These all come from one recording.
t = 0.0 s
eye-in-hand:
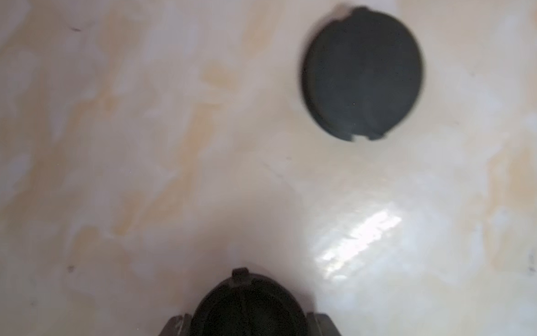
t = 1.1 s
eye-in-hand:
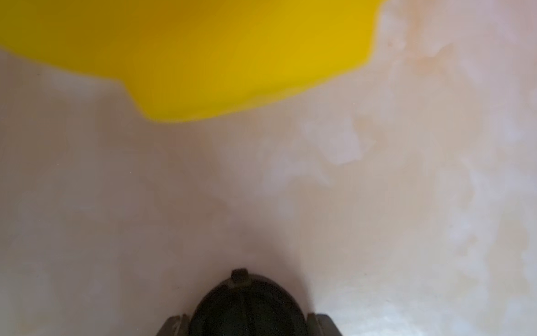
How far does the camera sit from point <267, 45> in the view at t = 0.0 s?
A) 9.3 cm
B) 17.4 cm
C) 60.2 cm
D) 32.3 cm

A) 9.3 cm

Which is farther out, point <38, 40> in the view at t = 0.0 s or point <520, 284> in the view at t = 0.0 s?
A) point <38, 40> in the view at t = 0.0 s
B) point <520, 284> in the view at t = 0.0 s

B) point <520, 284> in the view at t = 0.0 s

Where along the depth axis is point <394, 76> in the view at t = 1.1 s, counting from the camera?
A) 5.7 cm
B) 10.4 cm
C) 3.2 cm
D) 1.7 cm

B) 10.4 cm

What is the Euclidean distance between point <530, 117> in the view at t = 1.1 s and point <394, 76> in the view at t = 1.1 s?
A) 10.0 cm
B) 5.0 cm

B) 5.0 cm

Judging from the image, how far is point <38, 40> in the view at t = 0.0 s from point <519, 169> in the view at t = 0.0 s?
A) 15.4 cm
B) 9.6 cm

A) 15.4 cm

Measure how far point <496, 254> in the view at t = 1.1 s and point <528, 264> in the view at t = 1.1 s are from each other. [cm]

1.2 cm

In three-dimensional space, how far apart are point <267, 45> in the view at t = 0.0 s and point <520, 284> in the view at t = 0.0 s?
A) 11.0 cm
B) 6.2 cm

A) 11.0 cm

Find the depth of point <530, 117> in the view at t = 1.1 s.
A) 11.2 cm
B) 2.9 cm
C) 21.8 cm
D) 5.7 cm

A) 11.2 cm

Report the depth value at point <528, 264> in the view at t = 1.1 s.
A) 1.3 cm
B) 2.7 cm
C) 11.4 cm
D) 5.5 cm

C) 11.4 cm

